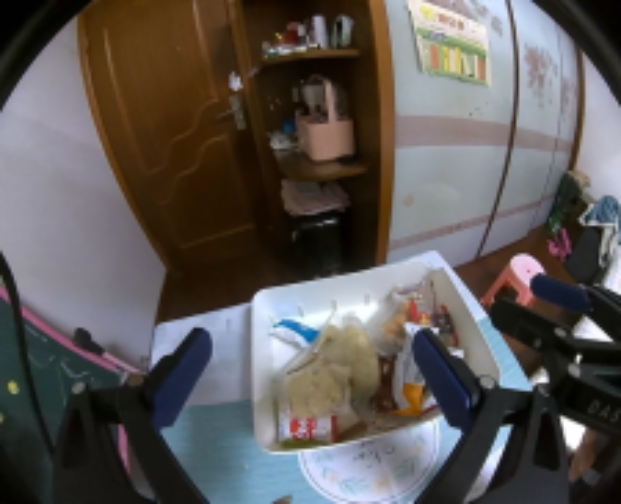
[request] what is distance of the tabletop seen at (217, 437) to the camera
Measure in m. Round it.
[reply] 0.28 m.
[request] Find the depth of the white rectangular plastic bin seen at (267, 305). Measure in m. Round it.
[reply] 0.38 m.
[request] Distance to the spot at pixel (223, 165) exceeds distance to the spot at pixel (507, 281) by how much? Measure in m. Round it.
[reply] 0.32 m.
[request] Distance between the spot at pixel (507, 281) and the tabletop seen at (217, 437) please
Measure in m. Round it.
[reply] 1.28 m.
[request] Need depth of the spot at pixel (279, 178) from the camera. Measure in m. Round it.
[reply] 1.30 m.
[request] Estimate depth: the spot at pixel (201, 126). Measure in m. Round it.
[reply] 1.00 m.
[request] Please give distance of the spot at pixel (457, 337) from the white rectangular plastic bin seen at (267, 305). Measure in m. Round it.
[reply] 0.32 m.
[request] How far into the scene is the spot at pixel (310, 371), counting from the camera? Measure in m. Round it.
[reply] 0.28 m.
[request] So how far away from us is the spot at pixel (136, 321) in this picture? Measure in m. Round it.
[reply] 1.01 m.
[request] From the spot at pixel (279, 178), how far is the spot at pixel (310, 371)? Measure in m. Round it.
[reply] 1.21 m.
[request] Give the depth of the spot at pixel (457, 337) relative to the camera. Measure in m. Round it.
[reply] 0.31 m.
